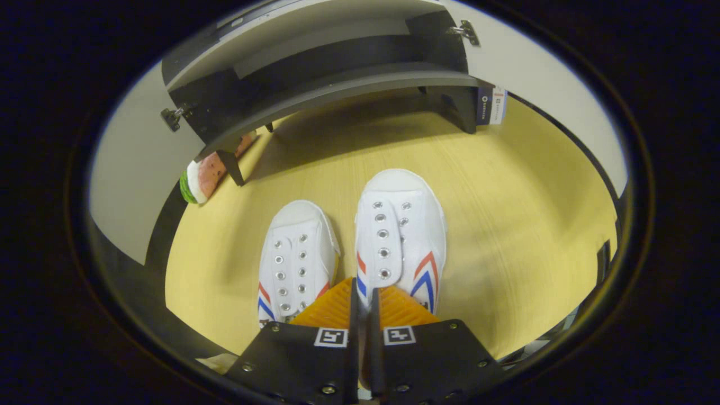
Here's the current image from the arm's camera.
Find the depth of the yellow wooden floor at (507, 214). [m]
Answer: The depth is 0.171 m.
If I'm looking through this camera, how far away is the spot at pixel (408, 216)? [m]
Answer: I'd say 0.158 m.
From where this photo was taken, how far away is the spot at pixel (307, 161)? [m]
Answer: Around 0.324 m.
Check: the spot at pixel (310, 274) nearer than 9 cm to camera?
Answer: no
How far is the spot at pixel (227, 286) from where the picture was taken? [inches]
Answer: It's roughly 8.1 in from the lens.
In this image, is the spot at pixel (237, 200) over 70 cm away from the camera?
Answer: no
